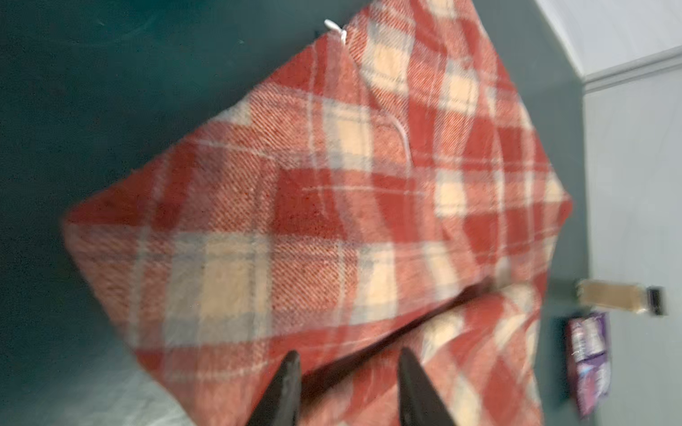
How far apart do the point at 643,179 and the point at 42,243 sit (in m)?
0.831

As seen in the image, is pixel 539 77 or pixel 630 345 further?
pixel 630 345

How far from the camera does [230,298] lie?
5.45 inches

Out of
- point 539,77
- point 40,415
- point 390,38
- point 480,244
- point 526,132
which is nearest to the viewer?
point 40,415

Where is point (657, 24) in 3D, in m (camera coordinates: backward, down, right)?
(-0.517, -0.322, 0.577)

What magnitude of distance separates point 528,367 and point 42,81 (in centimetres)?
42.2

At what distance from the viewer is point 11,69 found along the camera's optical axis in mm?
113

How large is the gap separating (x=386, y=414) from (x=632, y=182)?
0.687 metres

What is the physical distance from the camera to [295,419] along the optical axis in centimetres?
8.6

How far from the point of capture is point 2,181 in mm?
110

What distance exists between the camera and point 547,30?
514 mm

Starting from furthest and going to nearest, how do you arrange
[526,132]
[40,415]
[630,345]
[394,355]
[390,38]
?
[630,345] > [526,132] > [390,38] > [394,355] > [40,415]

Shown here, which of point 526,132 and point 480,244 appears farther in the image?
point 526,132

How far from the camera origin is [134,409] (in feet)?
0.425

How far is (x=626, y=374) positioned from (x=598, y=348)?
0.409ft

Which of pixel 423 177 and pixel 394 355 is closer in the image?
pixel 394 355

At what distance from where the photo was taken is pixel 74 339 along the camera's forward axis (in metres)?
0.120

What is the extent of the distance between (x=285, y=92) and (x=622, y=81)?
0.799 m

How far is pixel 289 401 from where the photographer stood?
0.250ft

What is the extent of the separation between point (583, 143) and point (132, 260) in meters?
0.776

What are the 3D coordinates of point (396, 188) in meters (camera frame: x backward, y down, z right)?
(-0.221, -0.018, 0.041)

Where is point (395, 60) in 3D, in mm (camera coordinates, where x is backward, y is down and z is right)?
(-226, -109, 42)

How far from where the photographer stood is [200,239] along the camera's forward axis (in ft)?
0.444
